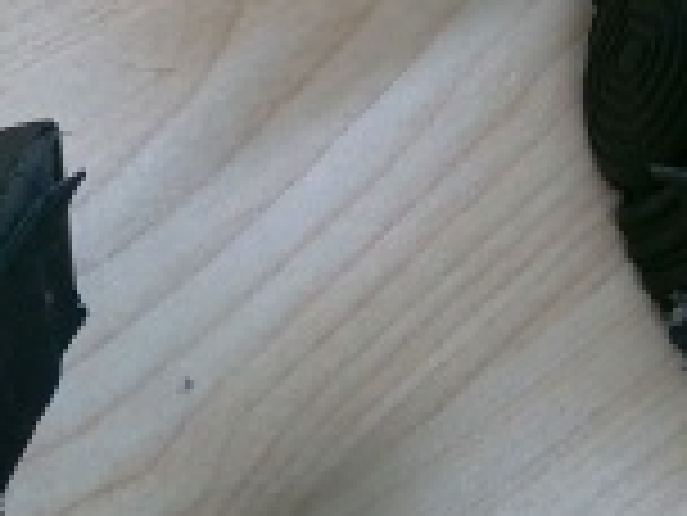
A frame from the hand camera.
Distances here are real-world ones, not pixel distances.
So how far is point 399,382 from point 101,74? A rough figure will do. roughly 7 cm
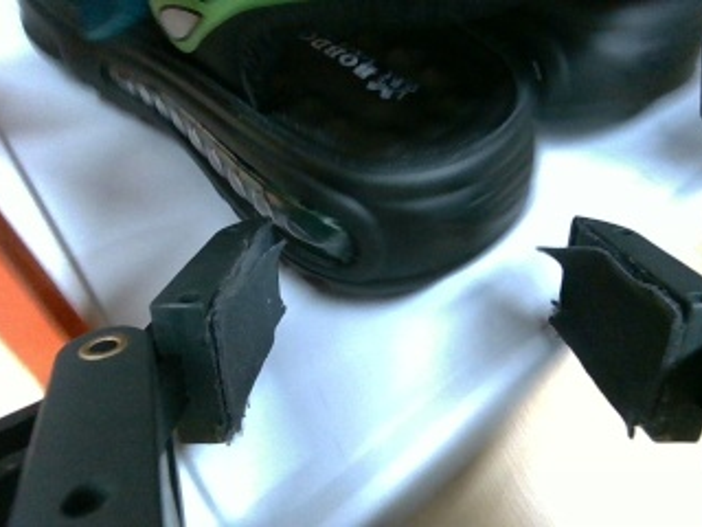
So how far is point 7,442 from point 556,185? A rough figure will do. roughly 13 cm
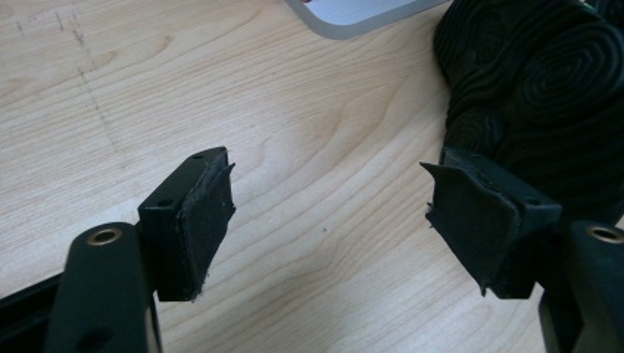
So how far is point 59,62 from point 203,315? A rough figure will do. roughly 17 cm
